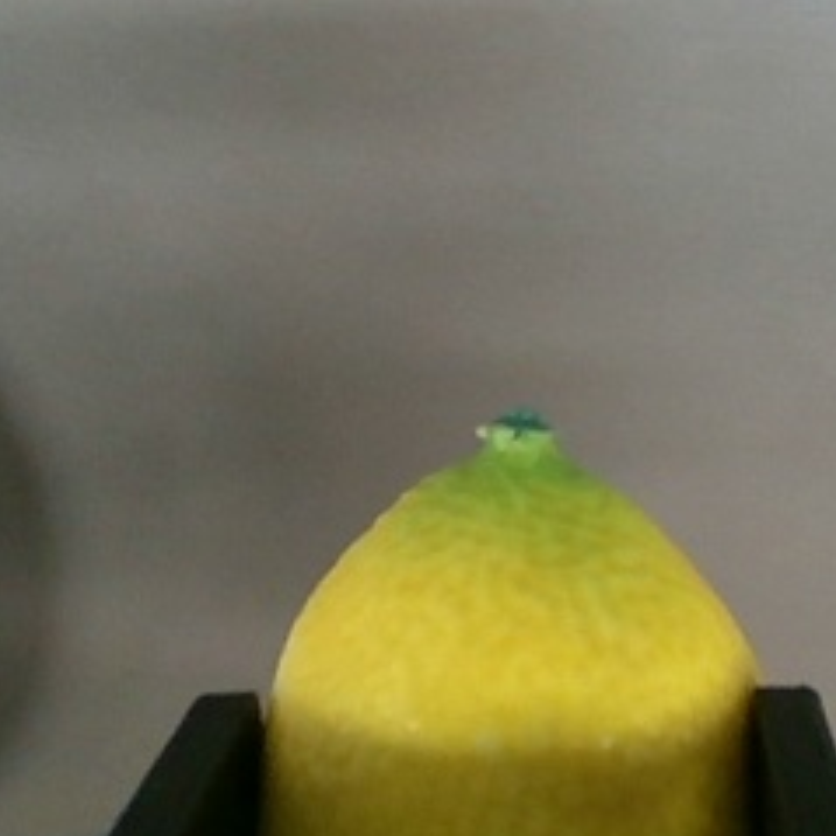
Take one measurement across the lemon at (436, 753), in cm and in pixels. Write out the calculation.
Physical size: about 4.9 cm
Edge pixels: (267, 753), (746, 753)
Size in the image = 746 - 267 = 479 px
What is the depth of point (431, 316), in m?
0.34
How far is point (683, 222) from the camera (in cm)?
32.9
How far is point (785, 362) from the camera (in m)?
0.34
